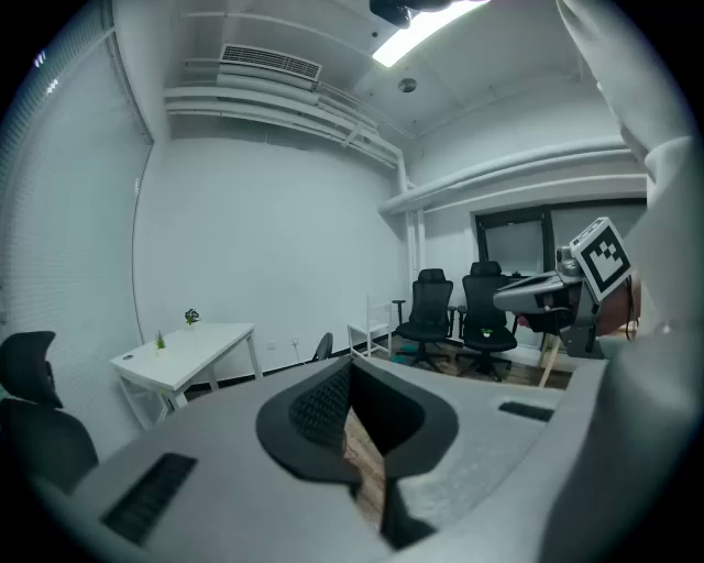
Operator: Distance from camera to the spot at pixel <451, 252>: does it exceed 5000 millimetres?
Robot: No.
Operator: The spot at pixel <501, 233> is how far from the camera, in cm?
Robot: 174.8
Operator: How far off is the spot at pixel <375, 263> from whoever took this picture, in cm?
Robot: 240.5
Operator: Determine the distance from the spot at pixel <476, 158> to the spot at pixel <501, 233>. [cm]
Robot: 102.9
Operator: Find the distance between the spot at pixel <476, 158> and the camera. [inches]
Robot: 57.8
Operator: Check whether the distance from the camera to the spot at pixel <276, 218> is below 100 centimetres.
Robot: No.
